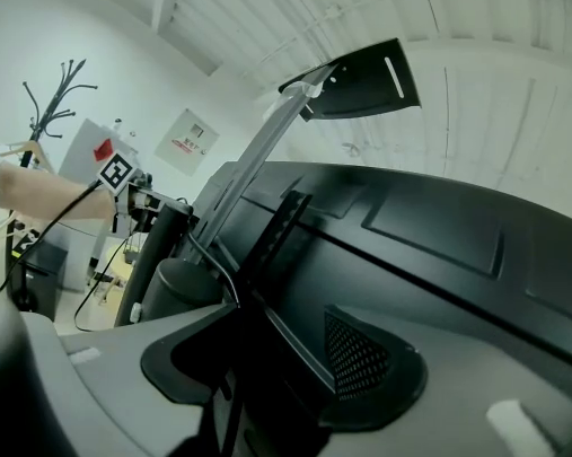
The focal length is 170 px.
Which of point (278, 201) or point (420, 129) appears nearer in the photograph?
point (278, 201)

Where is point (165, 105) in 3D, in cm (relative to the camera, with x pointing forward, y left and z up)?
(127.2, 122.8, 125.7)

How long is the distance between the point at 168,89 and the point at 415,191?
2.224 metres

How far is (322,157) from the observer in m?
2.527

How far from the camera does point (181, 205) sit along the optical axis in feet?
0.977

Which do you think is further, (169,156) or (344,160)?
(344,160)

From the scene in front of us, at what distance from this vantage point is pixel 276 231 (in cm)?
19.3

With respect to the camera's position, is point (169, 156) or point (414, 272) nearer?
point (414, 272)

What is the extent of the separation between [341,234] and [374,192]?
69mm

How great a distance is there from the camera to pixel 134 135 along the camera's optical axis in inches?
38.83

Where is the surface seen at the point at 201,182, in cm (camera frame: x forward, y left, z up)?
(178.0, 96.7, 52.8)

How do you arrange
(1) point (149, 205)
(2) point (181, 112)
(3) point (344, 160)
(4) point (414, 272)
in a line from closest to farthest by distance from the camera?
(4) point (414, 272), (1) point (149, 205), (2) point (181, 112), (3) point (344, 160)

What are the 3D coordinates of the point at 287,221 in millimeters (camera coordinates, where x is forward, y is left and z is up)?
(192, -1, 8)

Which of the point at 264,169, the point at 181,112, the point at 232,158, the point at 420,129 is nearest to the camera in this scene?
the point at 264,169

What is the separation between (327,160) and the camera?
253.1cm

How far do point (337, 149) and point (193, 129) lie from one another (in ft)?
5.878

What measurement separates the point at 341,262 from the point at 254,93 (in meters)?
2.401

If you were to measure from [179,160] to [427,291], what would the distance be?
204.5 centimetres

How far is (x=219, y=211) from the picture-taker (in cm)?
17.8

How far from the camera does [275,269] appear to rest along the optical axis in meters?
0.208

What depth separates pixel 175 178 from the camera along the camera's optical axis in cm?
158.5

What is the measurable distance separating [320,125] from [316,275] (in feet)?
7.092

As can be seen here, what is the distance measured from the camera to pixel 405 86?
0.164 m
